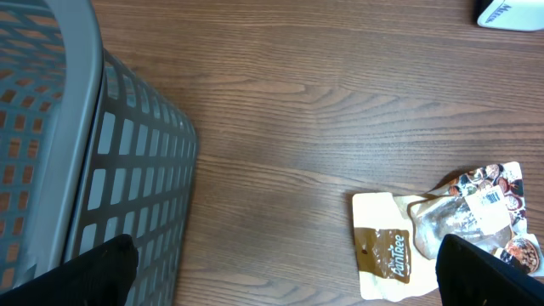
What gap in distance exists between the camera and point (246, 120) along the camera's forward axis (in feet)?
1.34

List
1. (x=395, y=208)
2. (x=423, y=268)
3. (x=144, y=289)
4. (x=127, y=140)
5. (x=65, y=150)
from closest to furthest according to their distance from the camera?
1. (x=423, y=268)
2. (x=65, y=150)
3. (x=127, y=140)
4. (x=144, y=289)
5. (x=395, y=208)

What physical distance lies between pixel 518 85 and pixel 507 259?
23.0 centimetres

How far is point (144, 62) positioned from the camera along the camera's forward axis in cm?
43.3

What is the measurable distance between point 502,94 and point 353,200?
9.90 inches

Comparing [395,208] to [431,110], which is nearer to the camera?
[395,208]

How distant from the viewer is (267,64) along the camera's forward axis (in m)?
0.41

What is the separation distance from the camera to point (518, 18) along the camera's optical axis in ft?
1.15

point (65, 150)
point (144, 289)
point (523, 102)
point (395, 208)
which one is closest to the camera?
point (65, 150)

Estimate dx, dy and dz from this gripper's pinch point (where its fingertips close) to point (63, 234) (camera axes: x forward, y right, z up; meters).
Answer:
(0.040, -0.103, -0.006)

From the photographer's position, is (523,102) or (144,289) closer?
(144,289)

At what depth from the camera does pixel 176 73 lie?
426 mm

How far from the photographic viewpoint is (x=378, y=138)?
387 mm

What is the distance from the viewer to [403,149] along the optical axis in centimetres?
38.3

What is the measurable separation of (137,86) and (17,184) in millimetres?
312

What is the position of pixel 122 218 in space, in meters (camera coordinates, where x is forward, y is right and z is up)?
(0.207, -0.113, -0.049)

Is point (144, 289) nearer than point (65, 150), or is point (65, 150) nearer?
point (65, 150)

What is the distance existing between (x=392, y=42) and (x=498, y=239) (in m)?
0.29

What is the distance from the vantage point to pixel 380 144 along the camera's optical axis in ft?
1.27

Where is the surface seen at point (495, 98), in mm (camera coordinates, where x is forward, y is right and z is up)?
(373, 305, 76)

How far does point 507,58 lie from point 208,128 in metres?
0.43

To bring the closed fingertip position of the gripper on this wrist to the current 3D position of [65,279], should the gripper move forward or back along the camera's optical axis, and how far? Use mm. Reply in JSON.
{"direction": "back", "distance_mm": 30}

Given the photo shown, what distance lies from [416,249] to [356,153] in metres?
0.31

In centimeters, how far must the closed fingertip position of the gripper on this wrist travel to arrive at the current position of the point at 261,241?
31.7

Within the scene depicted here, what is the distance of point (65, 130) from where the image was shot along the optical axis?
0.14m

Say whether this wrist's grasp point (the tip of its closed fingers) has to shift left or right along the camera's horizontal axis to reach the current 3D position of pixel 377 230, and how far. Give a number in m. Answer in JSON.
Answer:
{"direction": "right", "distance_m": 0.134}

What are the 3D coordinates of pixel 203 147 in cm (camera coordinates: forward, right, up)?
(41.5, -10.4, 1.0)
